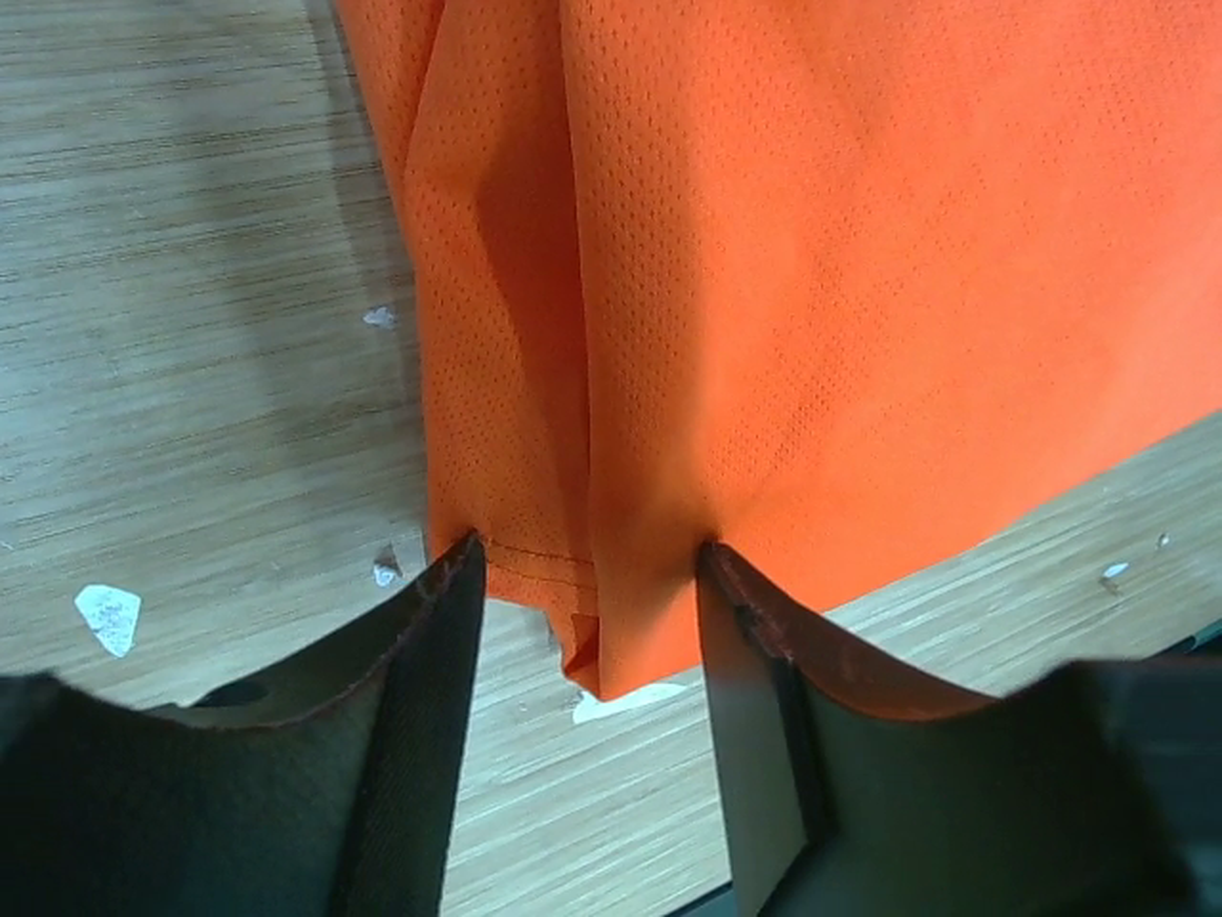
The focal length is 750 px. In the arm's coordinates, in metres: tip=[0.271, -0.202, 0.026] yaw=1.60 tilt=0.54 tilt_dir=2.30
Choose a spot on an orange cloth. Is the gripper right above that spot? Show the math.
Orange cloth: pixel (812, 281)
Spot straight below the gripper: (595, 554)
Offset right in the picture ≈ 0.044 m
Offset up in the picture ≈ 0.050 m
Picture right, in the arm's axes = (cos(yaw), sin(yaw)) = (cos(1.60), sin(1.60)) = (-0.029, 1.000)
Picture up, in the arm's axes = (-sin(yaw), cos(yaw)) = (-1.000, -0.029)
Move = offset right * picture right + offset up * picture up = 0.044 * (-0.029, 1.000) + 0.050 * (-1.000, -0.029) = (-0.051, 0.043) m
Goal = tip + move = (0.271, -0.202) + (-0.051, 0.043) = (0.220, -0.159) m
Distance to move = sqrt((-0.051)^2 + 0.043^2) = 0.067 m
Lined up (within 0.02 m)? 0.067 >= 0.02, so no
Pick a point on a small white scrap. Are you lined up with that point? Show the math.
Small white scrap: pixel (107, 610)
Spot straight below the gripper: (595, 554)
Offset right in the picture ≈ -0.085 m
Offset up in the picture ≈ 0.002 m
Picture right, in the arm's axes = (cos(yaw), sin(yaw)) = (cos(1.60), sin(1.60)) = (-0.029, 1.000)
Picture up, in the arm's axes = (-sin(yaw), cos(yaw)) = (-1.000, -0.029)
Move = offset right * picture right + offset up * picture up = -0.085 * (-0.029, 1.000) + 0.002 * (-1.000, -0.029) = (0.000, -0.085) m
Goal = tip + move = (0.271, -0.202) + (0.000, -0.085) = (0.271, -0.287) m
Distance to move = sqrt(0.000^2 + (-0.085)^2) = 0.085 m
Lined up (within 0.02 m)? 0.085 >= 0.02, so no
